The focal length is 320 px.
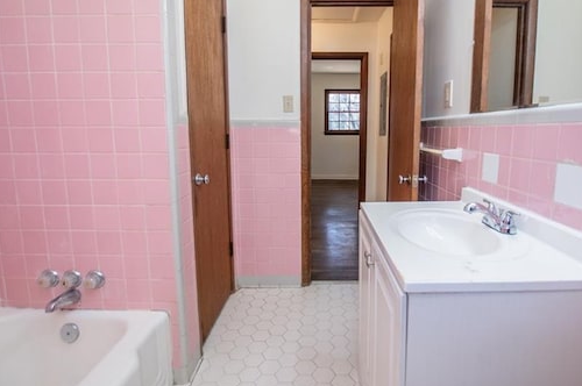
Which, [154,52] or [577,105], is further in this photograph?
[154,52]

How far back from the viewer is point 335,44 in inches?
144

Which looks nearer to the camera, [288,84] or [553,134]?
[553,134]

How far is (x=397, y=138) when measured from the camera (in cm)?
198

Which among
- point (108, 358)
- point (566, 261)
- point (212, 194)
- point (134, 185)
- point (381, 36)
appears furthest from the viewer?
point (381, 36)

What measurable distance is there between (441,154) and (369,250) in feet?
2.29

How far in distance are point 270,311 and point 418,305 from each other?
5.22 ft

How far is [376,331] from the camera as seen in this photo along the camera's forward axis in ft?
3.28

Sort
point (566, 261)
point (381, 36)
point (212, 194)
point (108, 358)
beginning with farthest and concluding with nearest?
point (381, 36), point (212, 194), point (108, 358), point (566, 261)

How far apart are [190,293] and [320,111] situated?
5.58 metres

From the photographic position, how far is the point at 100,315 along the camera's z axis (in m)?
1.46

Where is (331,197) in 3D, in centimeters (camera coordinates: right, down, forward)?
(67, 6, 530)

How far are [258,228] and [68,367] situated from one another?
1.24 m

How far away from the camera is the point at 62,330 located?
1.45 m

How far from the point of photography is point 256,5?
83.1 inches

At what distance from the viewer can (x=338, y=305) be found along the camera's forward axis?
7.10ft

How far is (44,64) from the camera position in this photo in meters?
1.34

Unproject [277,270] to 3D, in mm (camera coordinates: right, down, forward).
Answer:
(-90, 560, 2422)

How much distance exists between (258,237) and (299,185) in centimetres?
49

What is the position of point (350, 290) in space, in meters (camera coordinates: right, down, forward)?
(0.44, 0.69, 2.35)

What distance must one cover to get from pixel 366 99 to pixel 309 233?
86.0 inches

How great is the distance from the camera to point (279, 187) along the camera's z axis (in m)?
2.31

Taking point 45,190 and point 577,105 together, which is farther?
point 45,190
